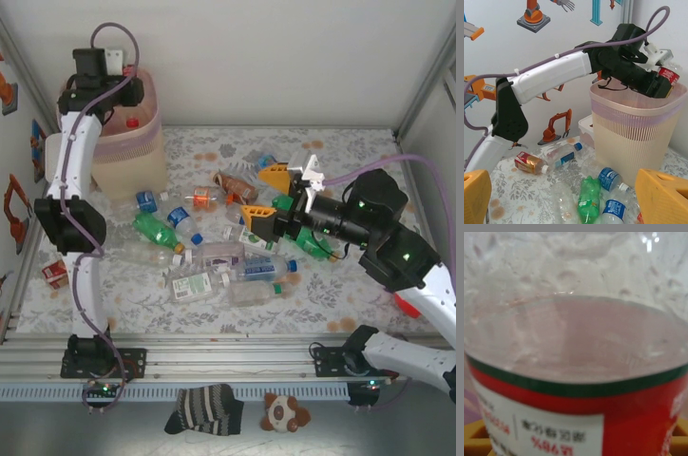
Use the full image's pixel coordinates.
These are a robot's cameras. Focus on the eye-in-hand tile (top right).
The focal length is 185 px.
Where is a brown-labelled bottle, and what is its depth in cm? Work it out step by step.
Position in the image: (529, 162)
Opposite edges: (515, 158), (541, 168)
Size in pixels = √((541 − 515)² + (168 − 158)²) = 28 px
Real size ≈ 10.5 cm
Distance = focal length × real size / size in pixels = 185 × 10.5 / 28 = 69.4 cm
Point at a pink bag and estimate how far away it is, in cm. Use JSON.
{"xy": [636, 114], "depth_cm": 45.1}
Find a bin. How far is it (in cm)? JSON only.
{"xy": [631, 135], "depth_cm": 49.0}
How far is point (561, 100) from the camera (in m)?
0.851
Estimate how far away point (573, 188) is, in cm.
61.2
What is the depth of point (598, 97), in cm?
52.6
